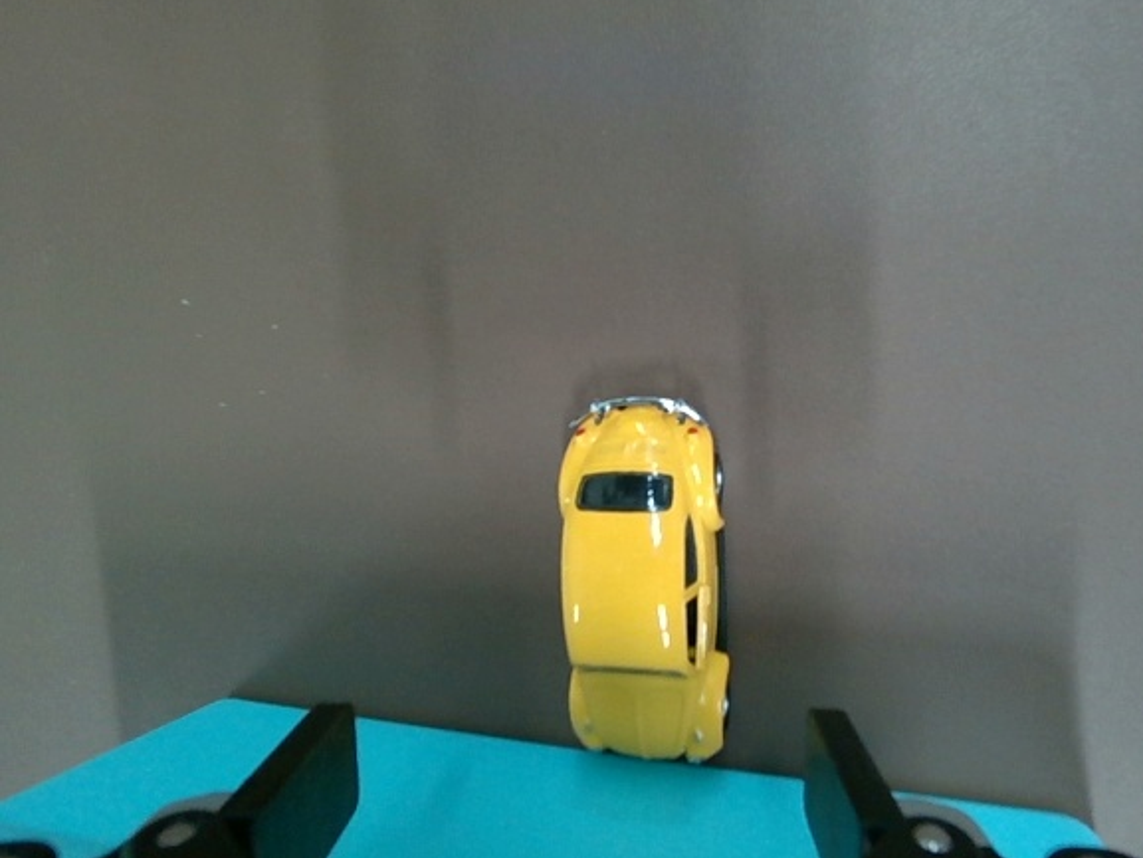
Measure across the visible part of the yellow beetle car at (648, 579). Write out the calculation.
True size ≈ 4.6 cm
Opposite edges: (561, 582), (721, 577)
Size in the image = √((721 − 561)² + (582 − 577)²) = 160 px
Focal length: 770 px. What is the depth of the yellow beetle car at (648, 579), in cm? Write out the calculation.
Distance from the camera = focal length × true size ÷ size in the image = 770 × 4.6 ÷ 160 = 22.1 cm
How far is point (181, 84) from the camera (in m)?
0.248
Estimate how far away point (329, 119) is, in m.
0.239
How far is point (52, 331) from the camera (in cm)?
27.5
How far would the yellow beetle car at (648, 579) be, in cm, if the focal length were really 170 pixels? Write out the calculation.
Distance from the camera = focal length × true size ÷ size in the image = 170 × 4.6 ÷ 160 = 4.9 cm
